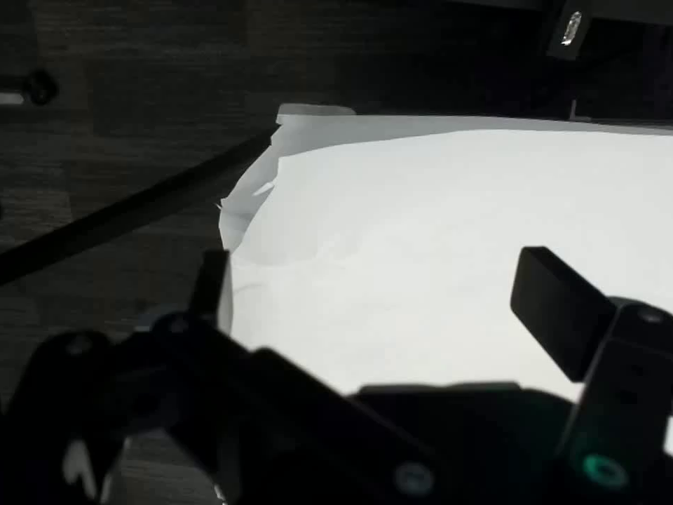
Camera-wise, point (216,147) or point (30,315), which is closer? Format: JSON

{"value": "point (216,147)"}

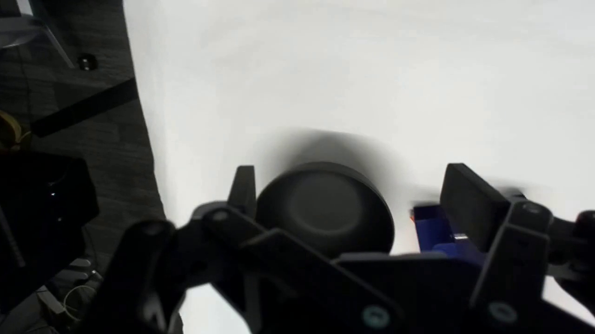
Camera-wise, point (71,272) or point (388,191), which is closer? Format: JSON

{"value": "point (388,191)"}

